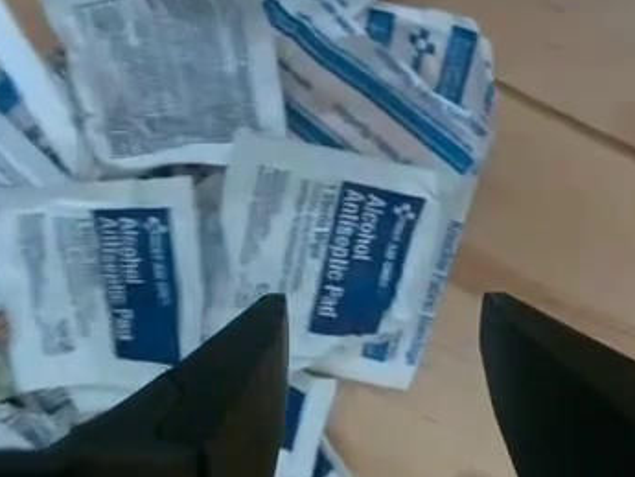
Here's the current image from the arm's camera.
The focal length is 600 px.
The distance from the camera to the blue-printed packet @ (343, 264) is 140 millimetres.
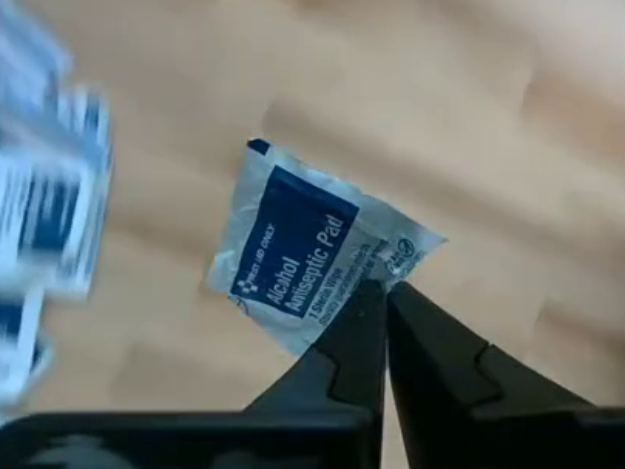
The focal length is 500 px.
The distance from the camera to the point at (255, 329) is 255 millimetres.
